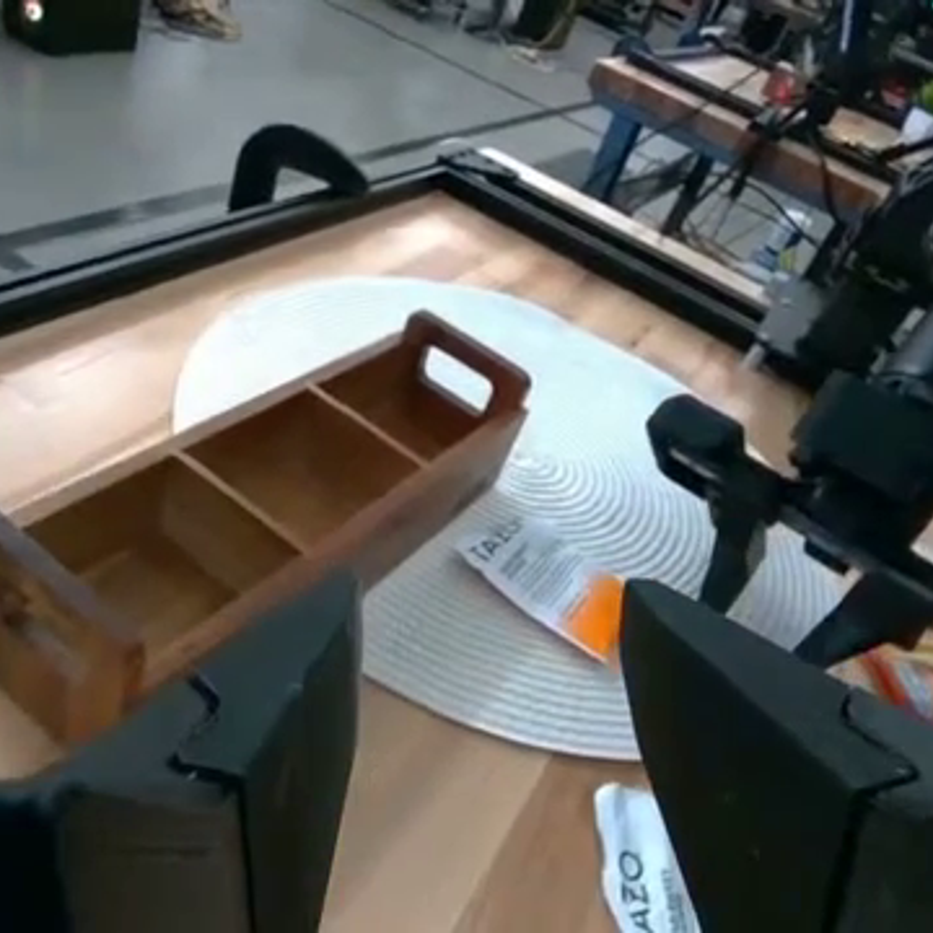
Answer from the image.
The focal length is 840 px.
Does the empty wooden tray at (247,506) appear on the left or right relative to the tool tip?
The empty wooden tray at (247,506)? left.
Along the approach direction, how far is the empty wooden tray at (247,506) past the fingertips? No need to be exact.
The empty wooden tray at (247,506): 182 mm.
